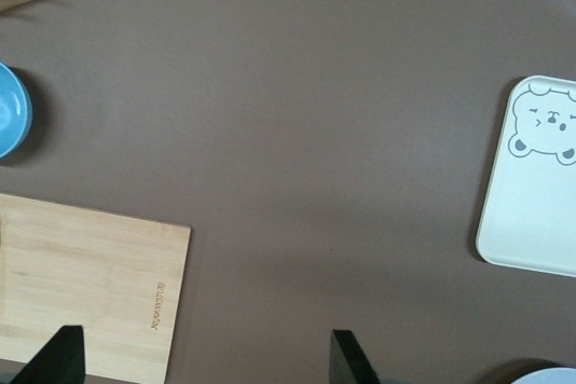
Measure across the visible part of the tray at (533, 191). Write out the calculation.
Actual size ≈ 26.7 cm
Opposite edges: (525, 79), (525, 269)
Size in pixels = 269 − 79 = 190 px
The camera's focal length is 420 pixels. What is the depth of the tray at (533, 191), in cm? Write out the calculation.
Distance from the camera = focal length × actual size ÷ size in pixels = 420 × 26.7 ÷ 190 = 59.0 cm
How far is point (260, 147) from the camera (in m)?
0.578
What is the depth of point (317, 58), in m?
0.566
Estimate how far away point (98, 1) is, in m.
0.556
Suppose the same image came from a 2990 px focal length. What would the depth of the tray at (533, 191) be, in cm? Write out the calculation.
Distance from the camera = focal length × actual size ÷ size in pixels = 2990 × 26.7 ÷ 190 = 420.2 cm
